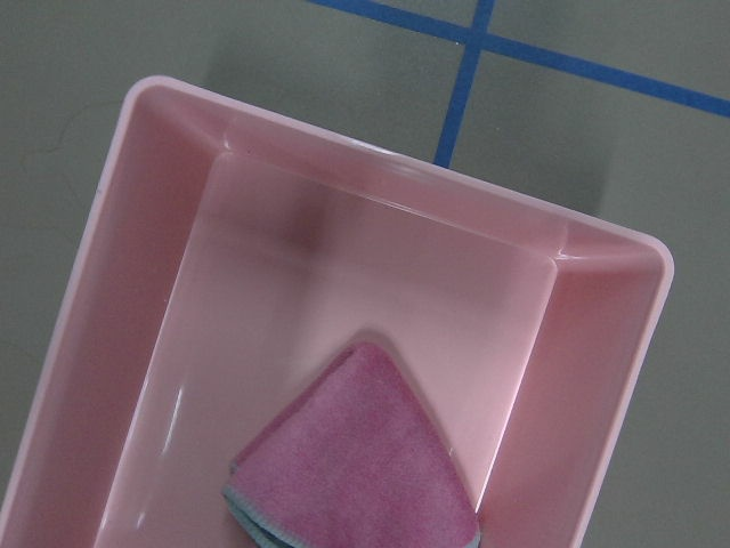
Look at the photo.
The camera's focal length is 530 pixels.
farther object (the surface at column 467, row 305 | the pink bin at column 108, row 377) = The surface at column 467, row 305.
closer one (the surface at column 646, row 321, the surface at column 289, row 18) = The surface at column 646, row 321.
depth reading for the surface at column 538, row 242 = 29.8 cm.
lens-to-surface at column 191, row 182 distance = 29.8 cm.
measured depth of the surface at column 199, row 324 = 32.3 cm.
range the surface at column 538, row 242 to the pink bin at column 108, row 377 = 24.4 cm.
measured depth of the surface at column 308, row 239 = 32.1 cm.
direct distance the surface at column 199, row 324–the surface at column 467, row 305 = 16.4 cm.
